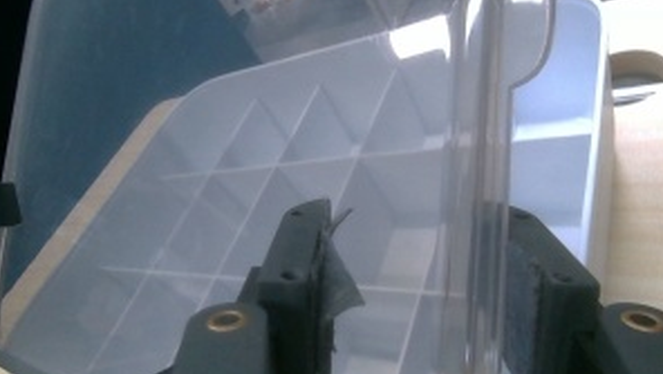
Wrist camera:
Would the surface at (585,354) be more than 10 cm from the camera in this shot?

No

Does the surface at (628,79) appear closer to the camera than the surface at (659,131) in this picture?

No

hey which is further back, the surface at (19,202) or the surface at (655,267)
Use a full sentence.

Of the surface at (19,202) and the surface at (655,267), the camera is farther from the surface at (19,202).

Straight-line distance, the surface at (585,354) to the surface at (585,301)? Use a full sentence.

The vector from the surface at (585,354) to the surface at (585,301) has a length of 0.8 cm.

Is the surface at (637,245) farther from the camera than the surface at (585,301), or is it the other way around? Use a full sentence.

Between the surface at (637,245) and the surface at (585,301), the more distant from the lens is the surface at (637,245).

